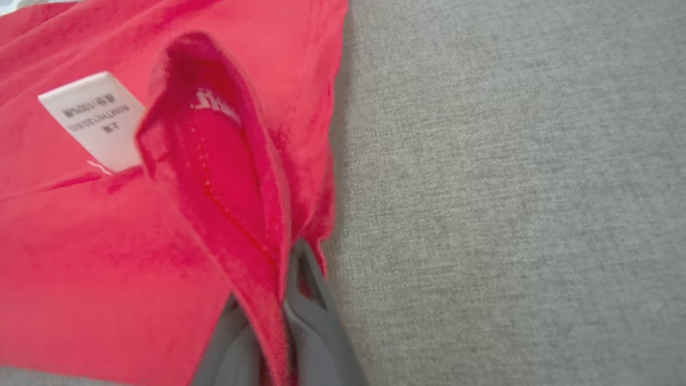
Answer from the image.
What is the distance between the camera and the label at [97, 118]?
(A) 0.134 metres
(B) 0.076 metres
(A) 0.134 metres
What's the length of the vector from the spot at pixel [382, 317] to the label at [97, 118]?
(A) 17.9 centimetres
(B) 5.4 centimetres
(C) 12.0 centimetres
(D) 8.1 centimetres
(C) 12.0 centimetres
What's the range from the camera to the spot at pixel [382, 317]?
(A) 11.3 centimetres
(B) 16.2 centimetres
(A) 11.3 centimetres
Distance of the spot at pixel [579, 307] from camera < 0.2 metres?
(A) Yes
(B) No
(A) Yes
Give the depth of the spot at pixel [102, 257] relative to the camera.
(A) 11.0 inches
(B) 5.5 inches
(B) 5.5 inches
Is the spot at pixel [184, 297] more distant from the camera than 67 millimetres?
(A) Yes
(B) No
(A) Yes
